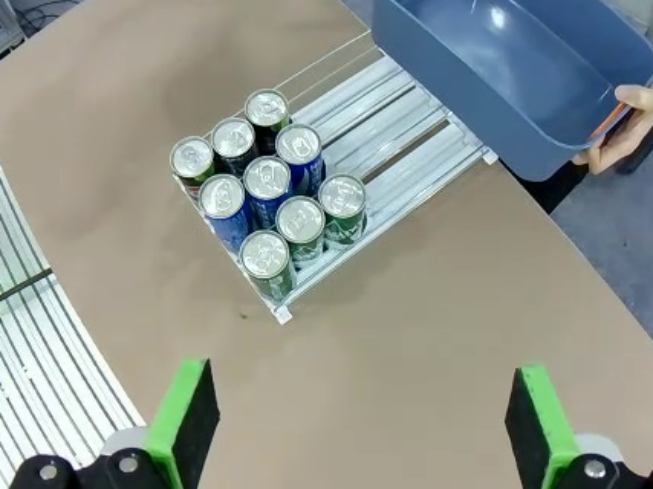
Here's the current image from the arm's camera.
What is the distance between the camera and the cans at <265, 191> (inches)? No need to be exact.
roughly 23in
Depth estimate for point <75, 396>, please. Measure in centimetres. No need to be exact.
roughly 79cm
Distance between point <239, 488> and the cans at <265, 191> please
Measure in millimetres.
roughly 365mm
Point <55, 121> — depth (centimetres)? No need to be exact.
roughly 78cm
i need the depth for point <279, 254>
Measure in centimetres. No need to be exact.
roughly 57cm
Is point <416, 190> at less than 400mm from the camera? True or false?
false
